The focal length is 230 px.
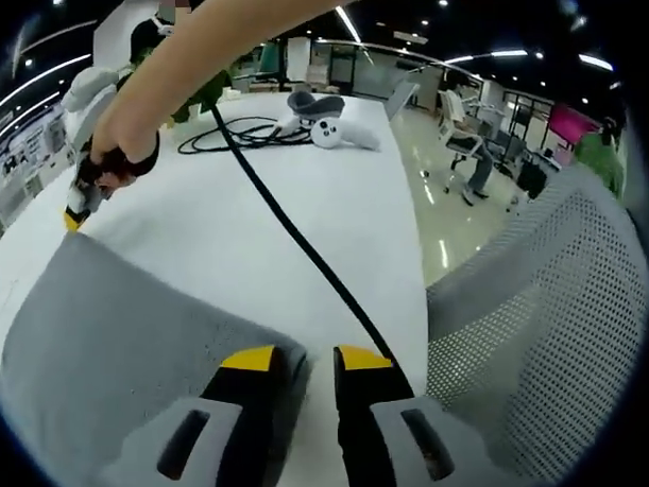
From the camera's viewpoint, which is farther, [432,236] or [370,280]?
[432,236]

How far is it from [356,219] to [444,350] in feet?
0.525

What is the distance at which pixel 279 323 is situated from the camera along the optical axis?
0.146 metres

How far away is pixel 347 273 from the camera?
0.611 feet

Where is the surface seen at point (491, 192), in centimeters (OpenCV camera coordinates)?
(239.4, -72.9, 251.0)

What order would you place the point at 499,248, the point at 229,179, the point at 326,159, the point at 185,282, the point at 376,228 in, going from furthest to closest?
1. the point at 326,159
2. the point at 229,179
3. the point at 376,228
4. the point at 185,282
5. the point at 499,248

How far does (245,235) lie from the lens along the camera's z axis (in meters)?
0.208

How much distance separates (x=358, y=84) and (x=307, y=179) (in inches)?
249.32

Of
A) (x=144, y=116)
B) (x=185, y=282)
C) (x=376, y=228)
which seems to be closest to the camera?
(x=144, y=116)

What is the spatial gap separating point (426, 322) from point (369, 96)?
6.524 m

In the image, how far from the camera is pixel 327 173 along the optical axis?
320 millimetres

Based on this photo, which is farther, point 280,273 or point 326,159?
point 326,159

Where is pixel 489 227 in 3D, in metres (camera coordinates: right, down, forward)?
(1.680, -0.165, 1.840)

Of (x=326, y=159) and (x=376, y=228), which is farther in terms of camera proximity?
(x=326, y=159)

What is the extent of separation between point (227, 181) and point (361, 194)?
0.597 feet

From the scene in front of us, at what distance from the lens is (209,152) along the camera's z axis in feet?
1.207

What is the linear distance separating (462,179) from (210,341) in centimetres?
316.5

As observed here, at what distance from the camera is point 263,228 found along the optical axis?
21.7 cm

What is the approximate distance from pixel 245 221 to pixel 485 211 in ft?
8.806

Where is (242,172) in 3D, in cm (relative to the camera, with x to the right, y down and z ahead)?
(-12.0, -10.5, 30.5)

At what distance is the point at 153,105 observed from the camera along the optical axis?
0.097 m

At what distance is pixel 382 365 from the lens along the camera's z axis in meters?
0.086

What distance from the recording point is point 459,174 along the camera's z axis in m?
2.595
